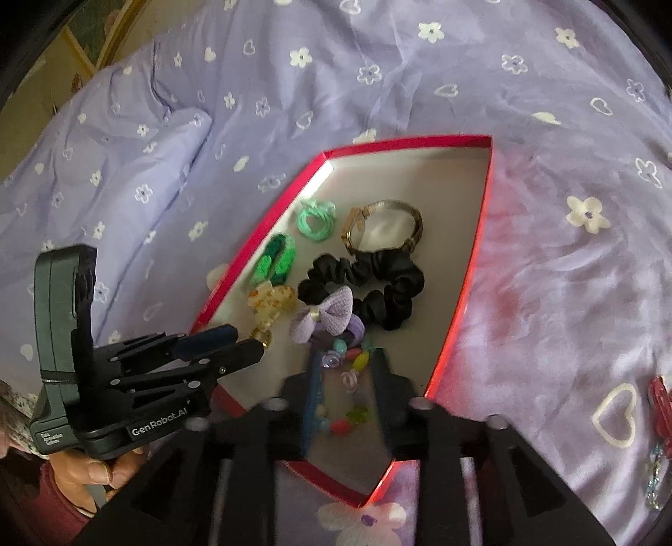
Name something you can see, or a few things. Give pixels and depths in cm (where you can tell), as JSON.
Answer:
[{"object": "pillow", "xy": [126, 176]}, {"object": "beaded bracelet", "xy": [348, 378]}, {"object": "red clip", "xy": [661, 403]}, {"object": "green braided band", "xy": [276, 260]}, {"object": "black scrunchie", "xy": [378, 285], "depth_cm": 16.8}, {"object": "red-rimmed tray", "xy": [470, 269], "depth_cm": 12.1}]

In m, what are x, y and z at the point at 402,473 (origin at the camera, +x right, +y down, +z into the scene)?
(0.031, 0.094, 0.104)

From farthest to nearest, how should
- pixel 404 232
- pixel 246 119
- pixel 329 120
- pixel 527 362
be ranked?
pixel 246 119
pixel 329 120
pixel 404 232
pixel 527 362

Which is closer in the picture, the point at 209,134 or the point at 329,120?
the point at 329,120

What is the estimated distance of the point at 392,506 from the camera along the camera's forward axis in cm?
9.3

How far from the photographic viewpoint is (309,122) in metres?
0.37

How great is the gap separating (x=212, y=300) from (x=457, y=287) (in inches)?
8.32

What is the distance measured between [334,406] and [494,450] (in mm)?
101

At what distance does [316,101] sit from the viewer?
1.176ft

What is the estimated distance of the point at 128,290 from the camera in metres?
0.38

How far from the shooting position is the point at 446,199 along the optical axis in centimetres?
19.2

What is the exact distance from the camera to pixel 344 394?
0.14m

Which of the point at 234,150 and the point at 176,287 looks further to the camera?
the point at 234,150

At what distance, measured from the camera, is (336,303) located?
5.85 inches

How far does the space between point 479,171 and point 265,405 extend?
0.764 ft

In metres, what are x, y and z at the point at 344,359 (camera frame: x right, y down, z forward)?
(0.002, 0.042, 0.150)

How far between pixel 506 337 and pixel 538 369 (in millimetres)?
27

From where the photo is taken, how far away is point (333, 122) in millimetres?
344
